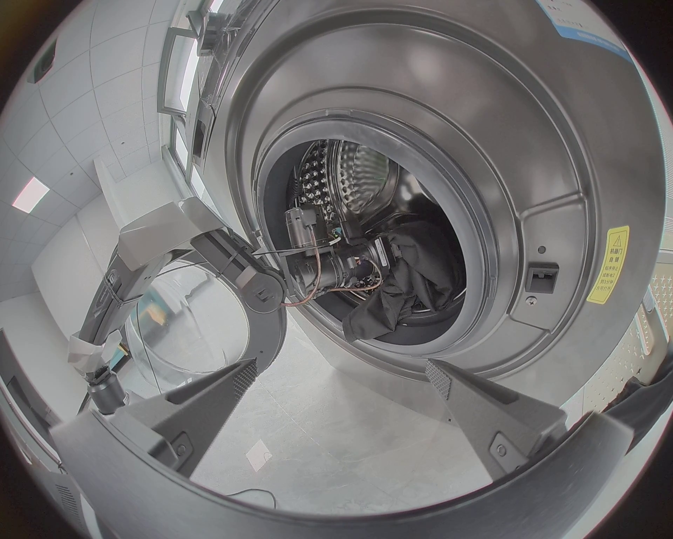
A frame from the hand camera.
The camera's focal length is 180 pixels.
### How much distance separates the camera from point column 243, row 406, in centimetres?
around 56.0cm

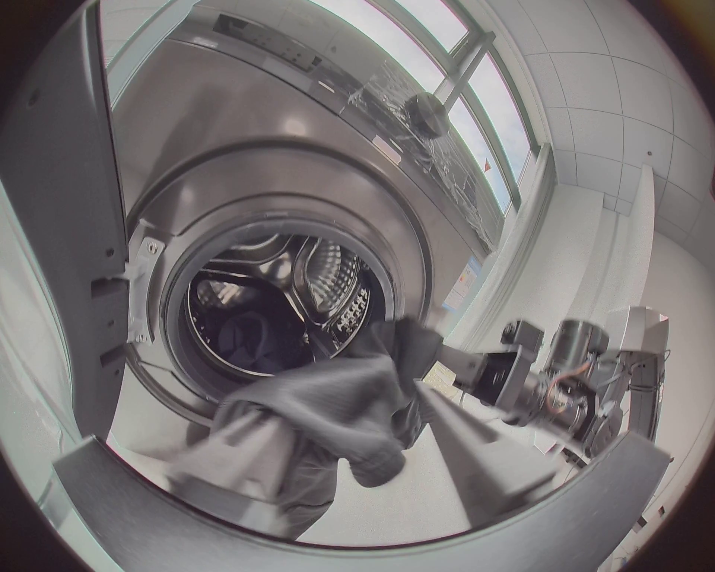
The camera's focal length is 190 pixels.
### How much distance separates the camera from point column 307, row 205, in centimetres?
around 18.3cm

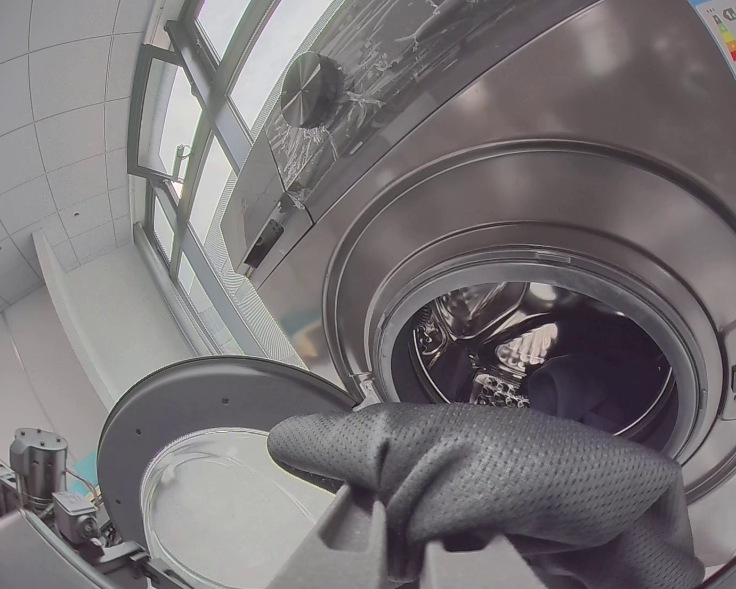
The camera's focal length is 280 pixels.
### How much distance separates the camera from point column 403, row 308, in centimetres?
around 24.2cm

